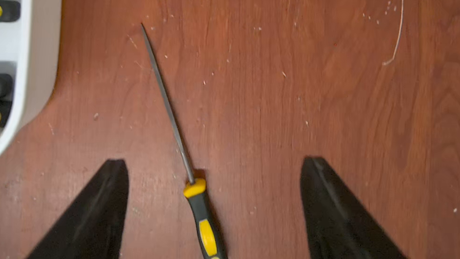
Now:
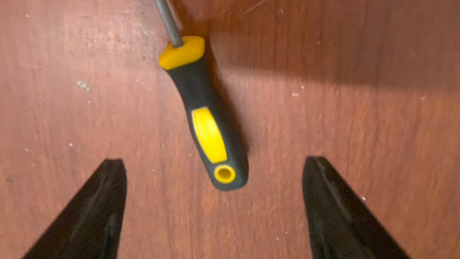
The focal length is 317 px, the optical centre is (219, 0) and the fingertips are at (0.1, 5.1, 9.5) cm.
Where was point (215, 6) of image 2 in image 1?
[211, 162]
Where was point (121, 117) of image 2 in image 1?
[155, 232]
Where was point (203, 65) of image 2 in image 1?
[205, 194]
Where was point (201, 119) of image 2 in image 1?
[203, 226]
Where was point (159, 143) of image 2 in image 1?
[176, 251]
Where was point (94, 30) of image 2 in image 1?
[147, 176]
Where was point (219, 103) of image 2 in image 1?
[212, 218]
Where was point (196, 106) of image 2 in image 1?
[201, 219]
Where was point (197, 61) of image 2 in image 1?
[201, 193]
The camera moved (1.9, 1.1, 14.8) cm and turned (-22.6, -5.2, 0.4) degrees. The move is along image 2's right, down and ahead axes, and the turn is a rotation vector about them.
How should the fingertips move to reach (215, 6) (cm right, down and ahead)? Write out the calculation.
Match in image 1: (211, 162)
Lens distortion: small
With the camera's turn undone = (211, 162) rotated by (22.6, 5.2, -0.4) degrees = (240, 25)
Disparity in x = 240 - 215 = 25 px
Pixels from centre = 240 - 219 = 21 px
Depth = (focal length × move right - pixels from centre × move ahead) / disparity = (317 × 1.9 - 21 × 14.8) / 25 = (602.3 - 310.8) / 25 = 291.5 / 25 = 11.7 cm
Right of the camera = (x - centre x) × depth / focal length = (215 - 219) × 11.7 / 317 = -0.1 cm
Down from the camera = (y - centre y) × depth / focal length = (6 - 0) × 11.7 / 317 = 0.2 cm
From the fingertips = (right, down, depth) - fingertips = (-0.1, 0.2, 11.7) - (0.1, 5.1, 9.5) = (-0.2, -4.9, 2.2) cm
Between the fingers? no
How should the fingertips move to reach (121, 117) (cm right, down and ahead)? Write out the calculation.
Match in image 1: (155, 232)
Lens distortion: small
With the camera's turn undone = (155, 232) rotated by (22.6, 5.2, -0.4) degrees = (194, 75)
Disparity in x = 194 - 121 = 73 px
Pixels from centre = 194 - 219 = -25 px
Depth = (focal length × move right - pixels from centre × move ahead) / disparity = (317 × 1.9 - (-25) × 14.8) / 73 = (602.3 - (-370)) / 73 = 972.3 / 73 = 13.3 cm
Right of the camera ≈ -4.1 cm
Down from the camera ≈ 4.6 cm
From the fingertips = (right, down, depth) - fingertips = (-4.1, 4.6, 13.3) - (0.1, 5.1, 9.5) = (-4.2, -0.5, 3.8) cm
Between the fingers? no
